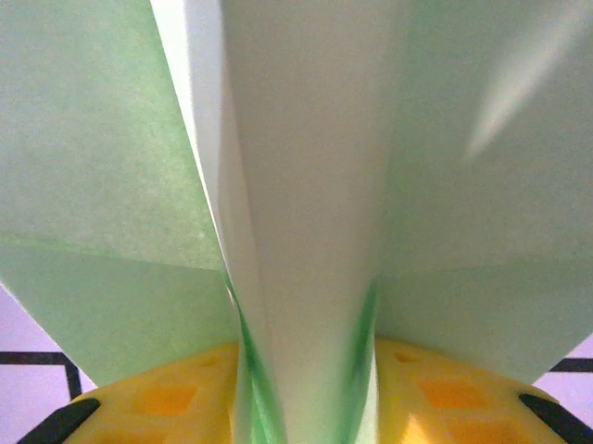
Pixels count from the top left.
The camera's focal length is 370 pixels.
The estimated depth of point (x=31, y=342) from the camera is 0.10 meters.
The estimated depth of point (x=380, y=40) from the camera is 0.07 meters.
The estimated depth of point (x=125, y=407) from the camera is 0.06 meters.
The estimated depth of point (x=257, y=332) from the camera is 0.09 meters.
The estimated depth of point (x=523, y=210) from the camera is 0.09 meters.
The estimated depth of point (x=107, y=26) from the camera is 0.08 meters.
